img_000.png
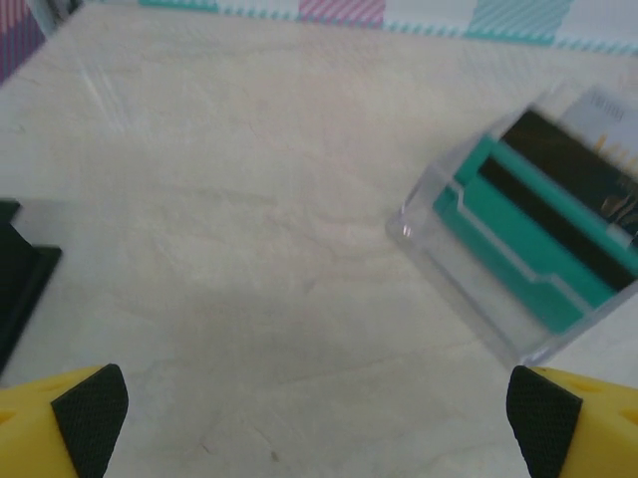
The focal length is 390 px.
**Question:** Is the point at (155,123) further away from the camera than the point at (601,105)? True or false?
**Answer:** True.

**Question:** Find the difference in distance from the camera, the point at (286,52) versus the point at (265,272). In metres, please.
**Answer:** 0.129 m.

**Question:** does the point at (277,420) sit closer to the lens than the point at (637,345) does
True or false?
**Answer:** True.

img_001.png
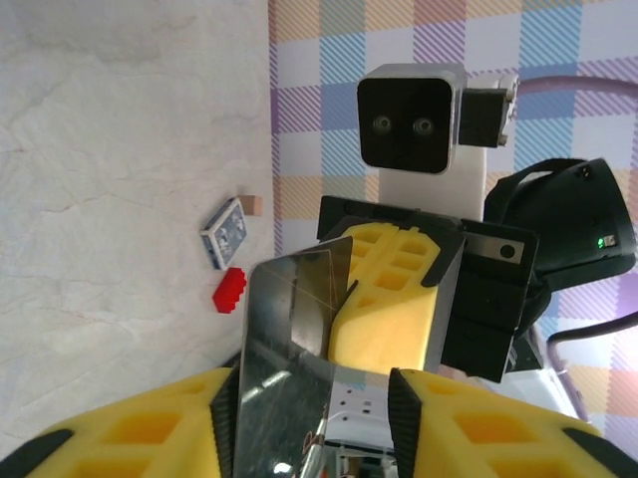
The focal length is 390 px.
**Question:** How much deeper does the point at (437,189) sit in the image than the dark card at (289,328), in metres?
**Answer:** 0.095 m.

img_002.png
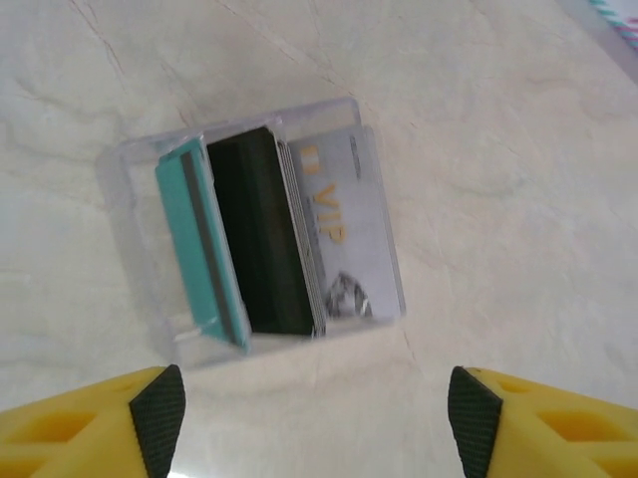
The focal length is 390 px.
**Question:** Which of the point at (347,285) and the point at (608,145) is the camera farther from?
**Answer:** The point at (608,145).

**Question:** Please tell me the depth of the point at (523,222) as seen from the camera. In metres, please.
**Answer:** 0.277 m.

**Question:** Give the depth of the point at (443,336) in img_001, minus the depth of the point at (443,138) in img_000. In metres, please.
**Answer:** -0.127 m.

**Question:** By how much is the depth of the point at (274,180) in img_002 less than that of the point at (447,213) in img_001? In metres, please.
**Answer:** 0.031 m.

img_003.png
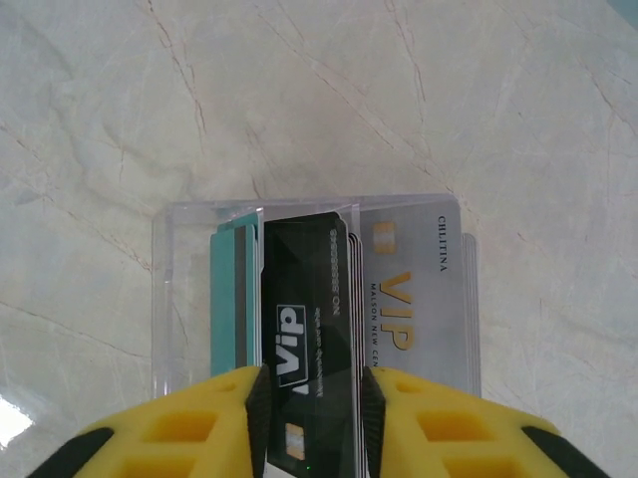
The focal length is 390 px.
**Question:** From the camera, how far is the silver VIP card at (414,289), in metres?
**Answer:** 0.129 m.

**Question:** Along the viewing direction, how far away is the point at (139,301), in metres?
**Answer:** 0.180 m.

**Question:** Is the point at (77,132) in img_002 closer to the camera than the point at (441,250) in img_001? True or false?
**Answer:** False.

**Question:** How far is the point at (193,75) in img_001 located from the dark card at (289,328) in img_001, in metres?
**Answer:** 0.472 m.

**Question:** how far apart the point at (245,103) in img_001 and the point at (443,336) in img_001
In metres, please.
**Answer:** 0.555 m.

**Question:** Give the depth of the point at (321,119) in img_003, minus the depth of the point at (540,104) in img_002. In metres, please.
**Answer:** -0.078 m.

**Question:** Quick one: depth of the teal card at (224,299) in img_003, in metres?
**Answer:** 0.158 m.

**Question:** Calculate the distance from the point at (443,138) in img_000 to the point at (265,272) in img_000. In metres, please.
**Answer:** 0.167 m.

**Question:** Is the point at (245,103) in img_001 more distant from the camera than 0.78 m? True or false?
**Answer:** False.

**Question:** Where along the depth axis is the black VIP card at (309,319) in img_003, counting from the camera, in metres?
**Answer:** 0.132 m.

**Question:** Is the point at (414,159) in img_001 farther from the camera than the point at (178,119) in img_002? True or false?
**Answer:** False.

